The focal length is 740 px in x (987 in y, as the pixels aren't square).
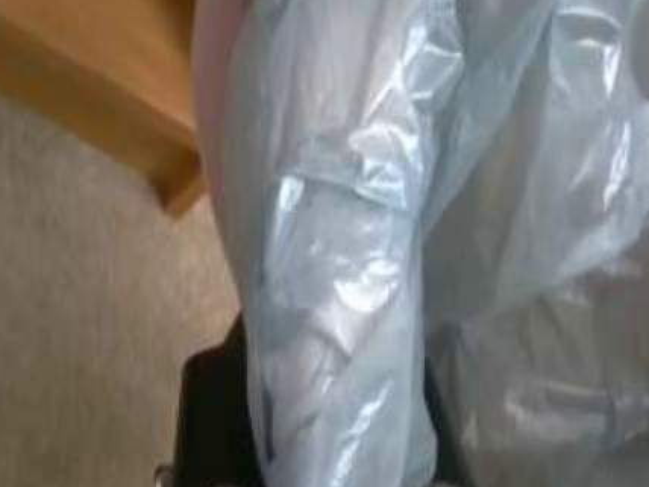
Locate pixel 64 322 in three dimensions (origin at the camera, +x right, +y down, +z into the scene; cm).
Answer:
(-15.0, 3.4, 41.0)

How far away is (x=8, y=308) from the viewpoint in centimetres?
39.0

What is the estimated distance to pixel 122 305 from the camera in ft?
1.439

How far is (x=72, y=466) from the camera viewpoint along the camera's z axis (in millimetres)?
389

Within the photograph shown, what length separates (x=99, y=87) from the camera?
1.296 feet

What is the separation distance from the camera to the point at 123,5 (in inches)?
16.21

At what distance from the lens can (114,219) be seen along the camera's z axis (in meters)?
0.451

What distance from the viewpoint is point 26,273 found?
0.403 metres

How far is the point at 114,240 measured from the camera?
0.447 m

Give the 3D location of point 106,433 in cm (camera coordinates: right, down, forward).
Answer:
(-12.5, 8.2, 40.9)

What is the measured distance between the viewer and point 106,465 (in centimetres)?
40.3
